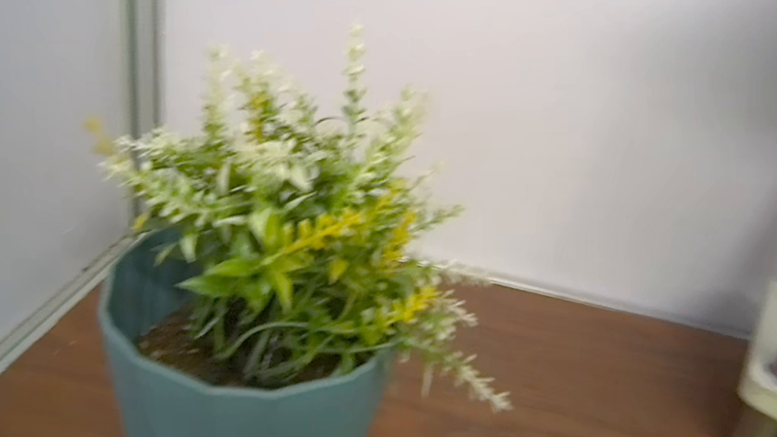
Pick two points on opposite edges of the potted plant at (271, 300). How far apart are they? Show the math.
Real size ≈ 12.8 cm
Edges: (105, 343), (425, 261)
Apparent size = √((425 − 105)² + (343 − 261)²) = 330 px
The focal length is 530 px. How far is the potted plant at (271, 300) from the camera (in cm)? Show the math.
Depth = focal length × real size ÷ apparent size = 530 × 12.8 ÷ 330 = 20.6 cm
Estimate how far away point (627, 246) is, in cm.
49.7
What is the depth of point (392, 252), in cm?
20.8
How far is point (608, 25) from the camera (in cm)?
43.7
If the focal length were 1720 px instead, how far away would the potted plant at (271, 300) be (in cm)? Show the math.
Depth = focal length × real size ÷ apparent size = 1720 × 12.8 ÷ 330 = 66.7 cm
